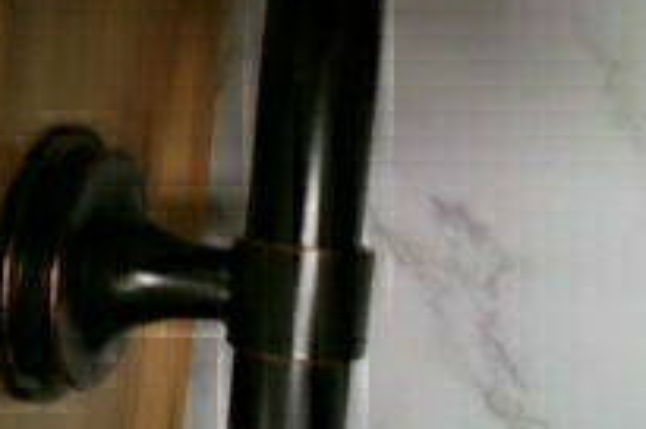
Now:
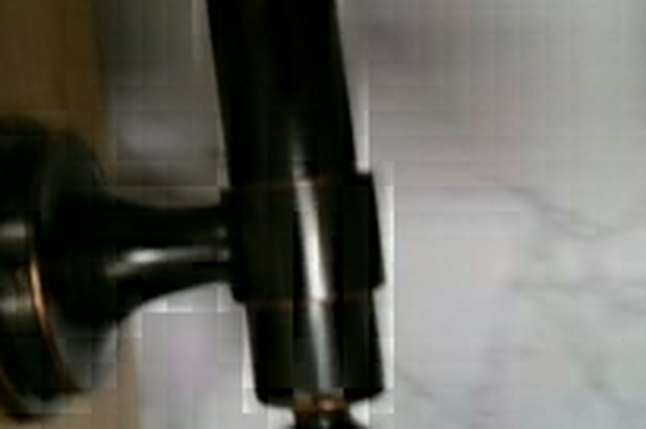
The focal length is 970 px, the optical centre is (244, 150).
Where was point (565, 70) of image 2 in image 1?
out of view
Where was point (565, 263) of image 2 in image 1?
out of view
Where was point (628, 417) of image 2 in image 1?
out of view
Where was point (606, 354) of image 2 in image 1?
out of view
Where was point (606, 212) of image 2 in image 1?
out of view
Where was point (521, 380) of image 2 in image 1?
out of view
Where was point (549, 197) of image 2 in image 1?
out of view
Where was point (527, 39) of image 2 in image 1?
out of view
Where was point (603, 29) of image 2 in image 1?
out of view
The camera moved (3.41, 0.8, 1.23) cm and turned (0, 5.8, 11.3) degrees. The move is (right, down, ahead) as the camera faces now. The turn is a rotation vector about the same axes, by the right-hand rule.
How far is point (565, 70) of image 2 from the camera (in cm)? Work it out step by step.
Same point in image 1: out of view, so can't triangulate
Depth by eye: about 23.1 cm
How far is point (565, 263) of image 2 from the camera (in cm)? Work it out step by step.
Same point in image 1: out of view, so can't triangulate
Depth by eye: about 23.2 cm
